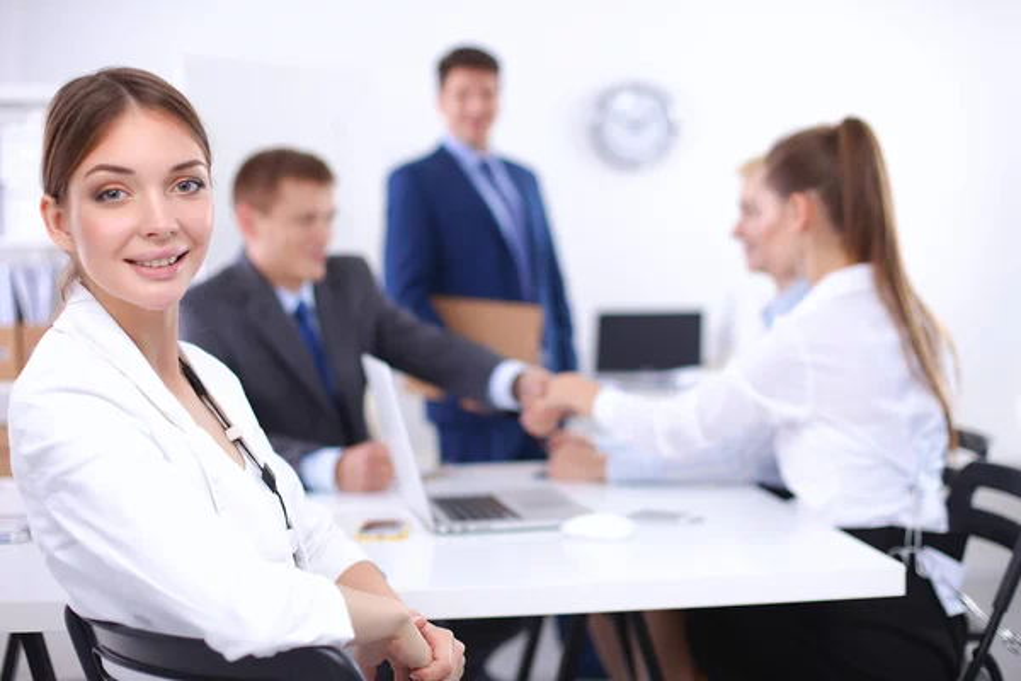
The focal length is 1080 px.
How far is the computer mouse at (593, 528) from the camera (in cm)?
176.4
